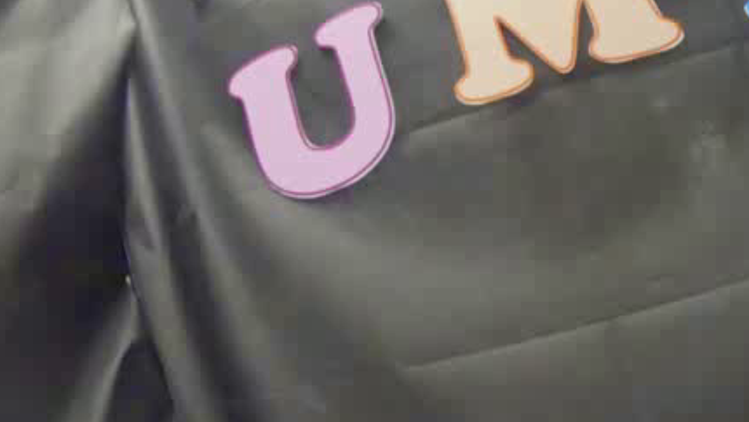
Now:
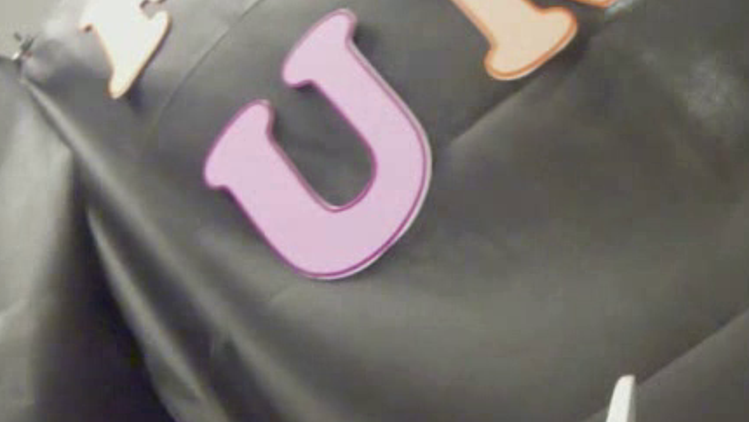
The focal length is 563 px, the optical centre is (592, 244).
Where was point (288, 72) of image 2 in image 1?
[320, 34]
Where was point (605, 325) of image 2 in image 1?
[462, 302]
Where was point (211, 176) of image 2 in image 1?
[233, 87]
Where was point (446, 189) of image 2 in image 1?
[395, 163]
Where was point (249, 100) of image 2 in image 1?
[284, 42]
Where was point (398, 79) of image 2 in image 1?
[393, 71]
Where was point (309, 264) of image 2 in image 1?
[277, 179]
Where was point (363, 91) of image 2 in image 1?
[365, 69]
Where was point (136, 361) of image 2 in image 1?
[123, 211]
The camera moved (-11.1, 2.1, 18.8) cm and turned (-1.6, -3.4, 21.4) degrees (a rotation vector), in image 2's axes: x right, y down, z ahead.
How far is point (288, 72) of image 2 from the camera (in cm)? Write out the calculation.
Same point in image 1: (320, 34)
Lens distortion: too large to triangulate
Estimated depth ≈ 62.6 cm
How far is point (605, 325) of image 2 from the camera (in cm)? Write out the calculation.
Same point in image 1: (462, 302)
Lens distortion: too large to triangulate
Estimated depth ≈ 52.1 cm
